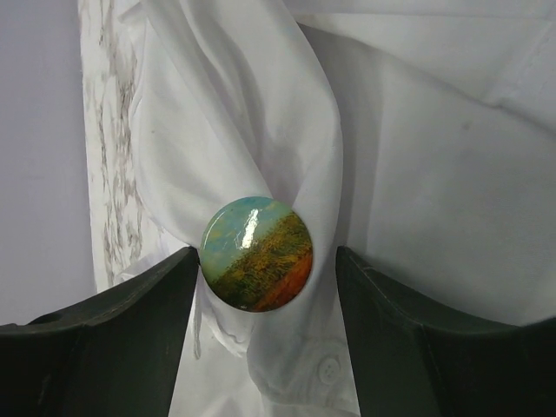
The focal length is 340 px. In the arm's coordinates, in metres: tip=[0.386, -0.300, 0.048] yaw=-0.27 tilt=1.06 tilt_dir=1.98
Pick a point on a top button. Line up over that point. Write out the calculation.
Top button: pixel (255, 252)
Spot straight below the gripper: (306, 246)
Gap right in the picture ≈ 0.018 m (measured parallel to the ground, though from here the point appears left of the landing spot)
Gap up in the picture ≈ 0.008 m
Picture right, in the arm's axes = (cos(yaw), sin(yaw)) = (cos(-0.27), sin(-0.27)) = (0.964, -0.267)
Picture up, in the arm's axes = (-sin(yaw), cos(yaw)) = (0.267, 0.964)
Move = gap right × picture right + gap up × picture up = 0.018 × (0.964, -0.267) + 0.008 × (0.267, 0.964) = (0.019, 0.003) m
Target = tip + move = (0.386, -0.300) + (0.019, 0.003) = (0.405, -0.297) m
Distance to move = √(0.019² + 0.003²) = 0.019 m
Lined up before the move (within 0.02 m)? 0.019 < 0.02, so yes
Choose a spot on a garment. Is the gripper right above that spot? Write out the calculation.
Garment: pixel (394, 119)
Spot straight below the gripper: (306, 246)
Gap right in the picture ≈ 0.046 m
Gap up in the picture ≈ 0.055 m
Picture right, in the arm's axes = (cos(yaw), sin(yaw)) = (cos(-0.27), sin(-0.27)) = (0.964, -0.267)
Picture up, in the arm's axes = (-sin(yaw), cos(yaw)) = (0.267, 0.964)
Move = gap right × picture right + gap up × picture up = 0.046 × (0.964, -0.267) + 0.055 × (0.267, 0.964) = (0.059, 0.041) m
Target = tip + move = (0.386, -0.300) + (0.059, 0.041) = (0.445, -0.259) m
Distance to move = √(0.059² + 0.041²) = 0.072 m
Lined up (within 0.02 m)? 0.072 ≥ 0.02, so no
